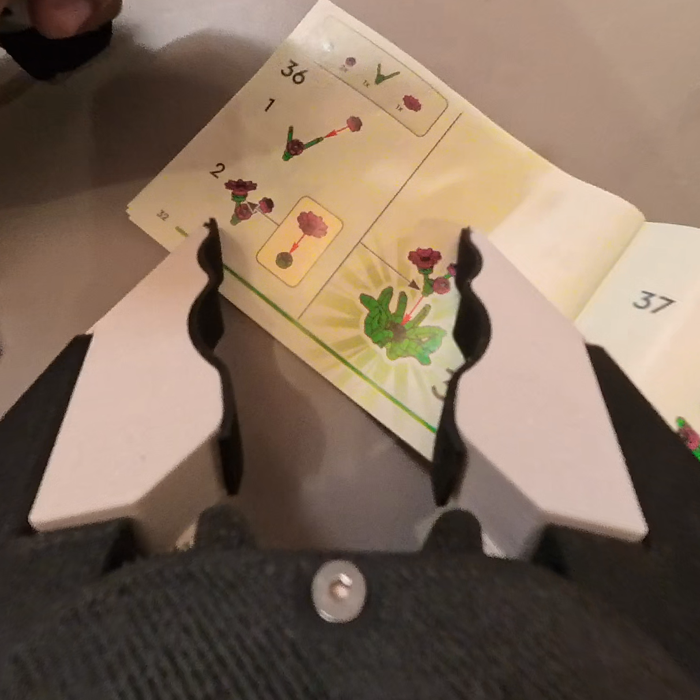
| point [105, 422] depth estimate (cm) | 7.5 |
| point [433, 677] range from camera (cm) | 5.0 |
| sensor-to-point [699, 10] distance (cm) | 15.6 |
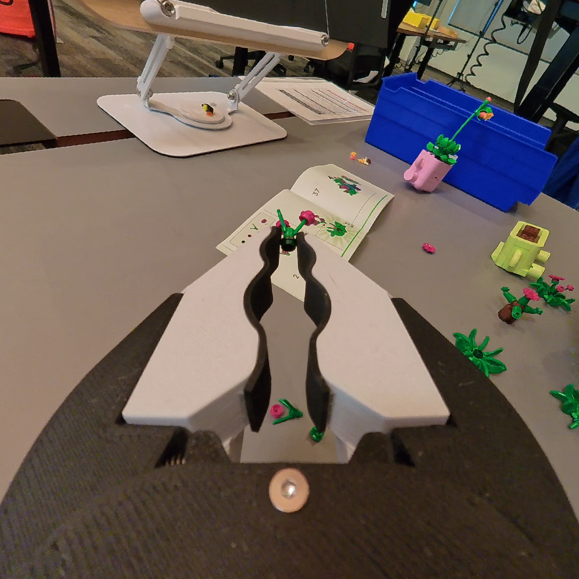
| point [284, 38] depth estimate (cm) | 33.7 |
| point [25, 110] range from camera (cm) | 35.6 |
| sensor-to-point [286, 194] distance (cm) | 35.7 |
